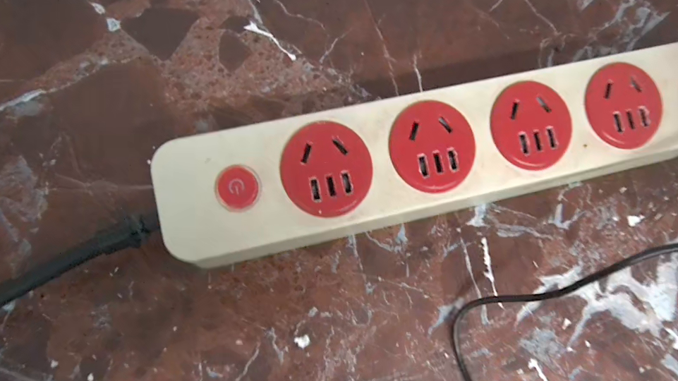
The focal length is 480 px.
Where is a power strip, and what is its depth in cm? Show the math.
Pixel: (265, 188)
Endpoints: (425, 91), (449, 211)
Span in pixels = √((449 − 425)² + (211 − 91)²) = 122 px
Physical span ≈ 4.9 cm
Depth = focal length × physical span ÷ span in pixels = 480 × 4.9 ÷ 122 = 19.3 cm
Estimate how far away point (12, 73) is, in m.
0.21
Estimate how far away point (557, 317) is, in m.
0.23
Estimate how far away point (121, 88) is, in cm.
21.3
